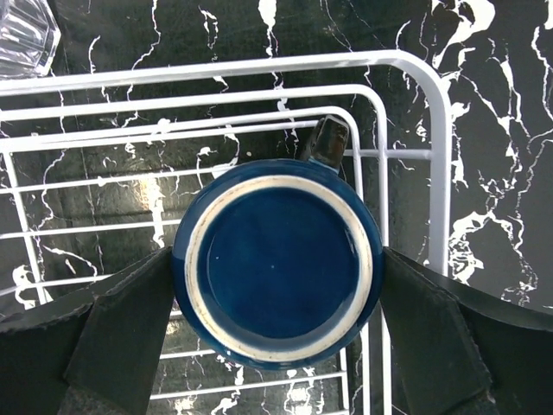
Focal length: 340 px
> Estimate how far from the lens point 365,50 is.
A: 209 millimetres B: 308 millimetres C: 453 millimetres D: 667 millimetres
A
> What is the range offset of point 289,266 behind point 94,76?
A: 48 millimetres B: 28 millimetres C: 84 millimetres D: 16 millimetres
B
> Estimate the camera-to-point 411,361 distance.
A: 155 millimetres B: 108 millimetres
B
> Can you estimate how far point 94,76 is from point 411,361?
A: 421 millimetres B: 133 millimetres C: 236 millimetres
B
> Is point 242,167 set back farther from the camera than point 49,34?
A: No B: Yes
A
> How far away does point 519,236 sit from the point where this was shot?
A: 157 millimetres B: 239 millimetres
B
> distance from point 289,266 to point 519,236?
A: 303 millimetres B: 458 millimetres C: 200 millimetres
C
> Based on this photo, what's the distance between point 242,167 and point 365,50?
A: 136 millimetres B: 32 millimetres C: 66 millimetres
A
